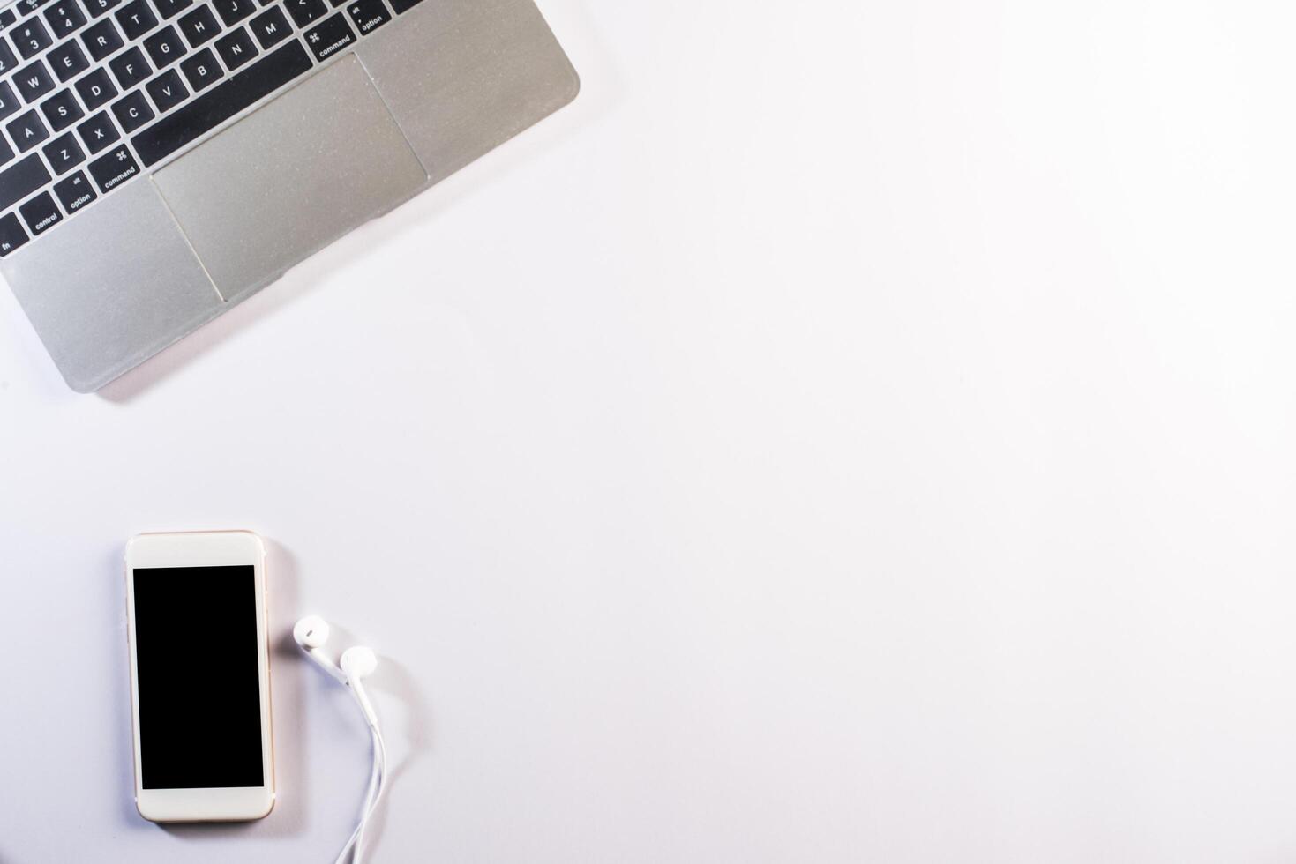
- How long is the black keyboard key at <221, 102> at its longest point?
Options: 4.6 cm | 17.3 cm | 33.4 cm | 9.0 cm
- 9.0 cm
- What's the white earbud at <356, 673>'s width? Give it in cm.
- 1.6 cm
- Quick one: is the white smartphone under 3.5 cm wide?
Options: No | Yes
- No
- I'd like to know the distance between the white earbud at <356, 673> and the black keyboard key at <221, 102>.
Options: 27.5 cm | 51.7 cm | 14.7 cm
- 27.5 cm
- Determine the length of the white smartphone.
Options: 13.9 cm | 7.3 cm
- 13.9 cm
- What's the end-to-end length of the white earbud at <356, 673>?
Options: 2.1 cm | 7.3 cm | 3.9 cm
- 3.9 cm
- From where this photo was taken, how far away is the white smartphone?
Options: 31.2 cm | 59.6 cm | 8.6 cm | 16.4 cm
- 59.6 cm
